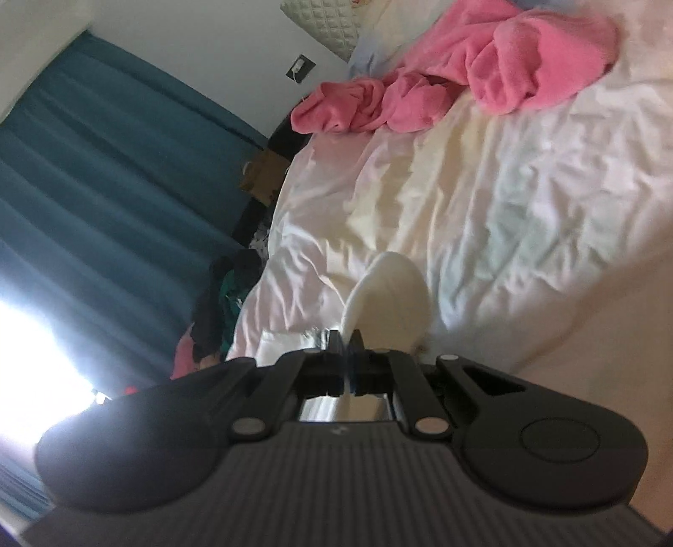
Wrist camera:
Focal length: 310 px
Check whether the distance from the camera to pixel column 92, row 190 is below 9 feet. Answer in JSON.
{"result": true}

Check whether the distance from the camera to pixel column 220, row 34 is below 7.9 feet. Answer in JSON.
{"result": true}

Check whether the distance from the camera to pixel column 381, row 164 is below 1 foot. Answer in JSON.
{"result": false}

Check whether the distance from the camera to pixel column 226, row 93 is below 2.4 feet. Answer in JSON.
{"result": false}

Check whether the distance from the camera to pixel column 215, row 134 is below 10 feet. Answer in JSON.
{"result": true}

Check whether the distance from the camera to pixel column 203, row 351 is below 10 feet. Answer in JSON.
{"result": true}

